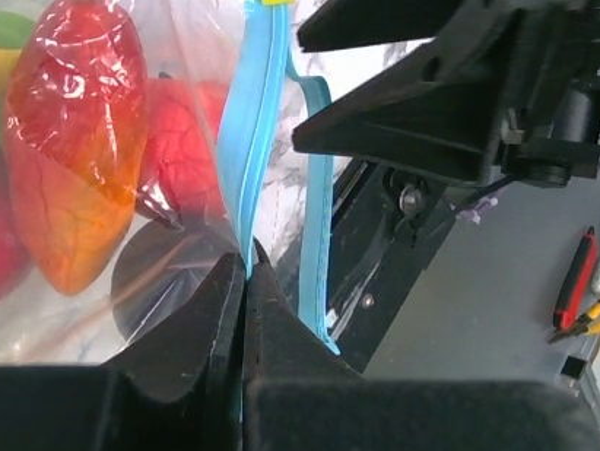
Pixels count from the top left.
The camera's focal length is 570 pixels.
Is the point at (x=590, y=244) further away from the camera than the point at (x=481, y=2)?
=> yes
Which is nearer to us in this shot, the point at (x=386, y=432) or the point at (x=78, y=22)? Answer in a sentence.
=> That would be the point at (x=386, y=432).
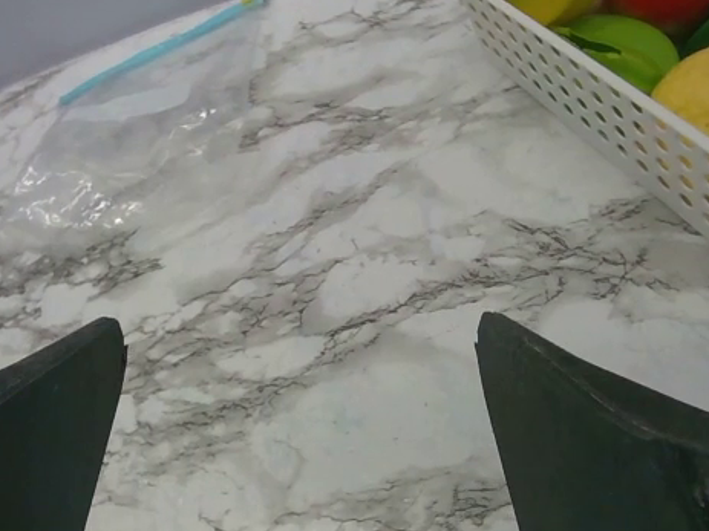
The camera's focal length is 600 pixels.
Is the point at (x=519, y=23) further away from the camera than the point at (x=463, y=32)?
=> no
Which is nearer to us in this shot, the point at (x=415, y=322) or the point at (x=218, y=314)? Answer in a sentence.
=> That would be the point at (x=415, y=322).
